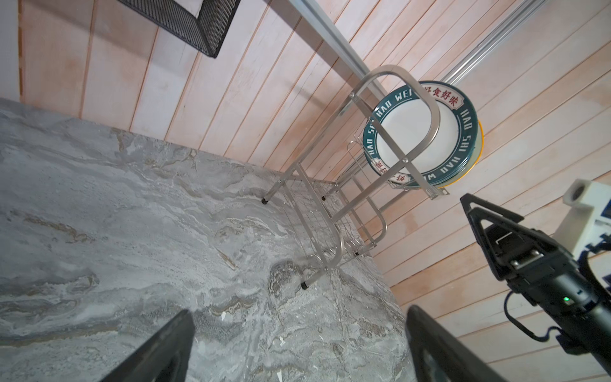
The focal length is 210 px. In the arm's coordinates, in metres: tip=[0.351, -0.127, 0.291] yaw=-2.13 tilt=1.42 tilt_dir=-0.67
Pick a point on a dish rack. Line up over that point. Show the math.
Dish rack: pixel (342, 240)
Where the gripper would land: below the image
Offset right in the image: about 0.212 m
Offset up in the image: about 0.249 m
Image right, in the arm's axes = (cos(yaw), sin(yaw)) = (cos(-2.13), sin(-2.13)) = (-0.531, -0.848)
Image up, in the arm's axes = (-sin(yaw), cos(yaw)) = (0.848, -0.531)
Move = offset right * image right + offset up * image up = 0.212 * (-0.531, -0.848) + 0.249 * (0.848, -0.531) = (0.099, -0.312) m
New position = tip + move = (0.351, -0.127) + (0.099, -0.312) = (0.450, -0.439) m
Length of the move = sqrt(0.099^2 + (-0.312)^2) = 0.327 m
Lined up already (within 0.02 m)? 0.327 >= 0.02, so no
